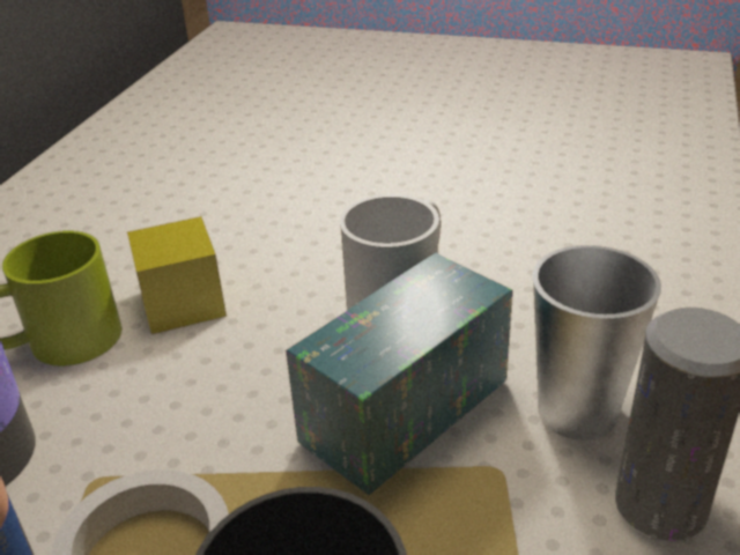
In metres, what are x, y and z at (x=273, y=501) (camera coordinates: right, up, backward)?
(-0.043, -0.099, -0.373)

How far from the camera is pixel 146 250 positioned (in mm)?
643

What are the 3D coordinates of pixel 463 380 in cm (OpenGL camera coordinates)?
(6.0, -6.7, -54.5)

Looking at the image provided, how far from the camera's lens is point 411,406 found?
50.9cm

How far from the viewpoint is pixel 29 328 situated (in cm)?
61.5

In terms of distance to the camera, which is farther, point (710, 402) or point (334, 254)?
point (334, 254)

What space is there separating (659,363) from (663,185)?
0.437 m

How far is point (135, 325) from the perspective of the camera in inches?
26.20

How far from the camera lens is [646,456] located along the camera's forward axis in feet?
1.479

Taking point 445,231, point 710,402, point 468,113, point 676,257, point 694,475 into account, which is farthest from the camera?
point 468,113

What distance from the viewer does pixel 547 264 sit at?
527mm

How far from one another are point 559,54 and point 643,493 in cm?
75.9

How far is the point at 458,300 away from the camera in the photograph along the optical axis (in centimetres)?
53.9

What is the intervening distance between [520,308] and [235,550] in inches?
14.01

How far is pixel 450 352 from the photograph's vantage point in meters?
0.518

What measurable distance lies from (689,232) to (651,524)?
34.5 cm

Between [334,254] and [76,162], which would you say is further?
[76,162]
